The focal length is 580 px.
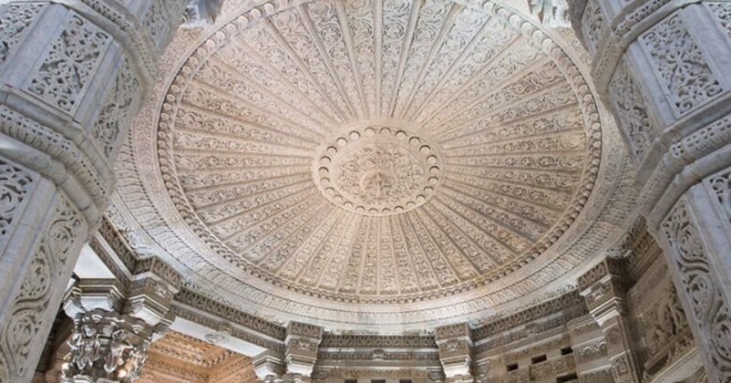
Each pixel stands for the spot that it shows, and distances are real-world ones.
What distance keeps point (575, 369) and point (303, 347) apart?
5453mm

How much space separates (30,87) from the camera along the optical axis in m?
3.39

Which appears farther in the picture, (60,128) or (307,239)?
(307,239)

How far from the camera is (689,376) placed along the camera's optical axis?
8128 mm

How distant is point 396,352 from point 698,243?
10128 millimetres

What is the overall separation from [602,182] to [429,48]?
3650 mm

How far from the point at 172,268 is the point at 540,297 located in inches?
283

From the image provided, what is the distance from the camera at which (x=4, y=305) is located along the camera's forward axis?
289cm

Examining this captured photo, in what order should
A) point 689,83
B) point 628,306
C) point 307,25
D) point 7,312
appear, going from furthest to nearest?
point 628,306, point 307,25, point 689,83, point 7,312

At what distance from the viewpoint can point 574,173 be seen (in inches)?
380

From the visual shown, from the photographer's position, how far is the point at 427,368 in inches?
491

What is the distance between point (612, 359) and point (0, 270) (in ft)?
30.3

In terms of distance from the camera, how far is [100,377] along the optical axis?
935 cm

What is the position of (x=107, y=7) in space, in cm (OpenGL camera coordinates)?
(-176, 125, -399)

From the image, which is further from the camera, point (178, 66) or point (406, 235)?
point (406, 235)

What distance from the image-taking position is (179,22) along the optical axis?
5013 mm

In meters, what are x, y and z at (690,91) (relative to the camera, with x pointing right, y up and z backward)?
(1.97, 0.61, -3.51)

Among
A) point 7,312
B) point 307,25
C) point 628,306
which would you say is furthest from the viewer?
point 628,306

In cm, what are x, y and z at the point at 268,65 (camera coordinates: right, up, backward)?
(-145, 189, -873)

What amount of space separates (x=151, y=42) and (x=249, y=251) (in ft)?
23.1

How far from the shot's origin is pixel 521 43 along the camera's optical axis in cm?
844

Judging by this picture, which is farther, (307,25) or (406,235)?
(406,235)

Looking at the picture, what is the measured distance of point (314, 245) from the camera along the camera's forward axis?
1126 centimetres
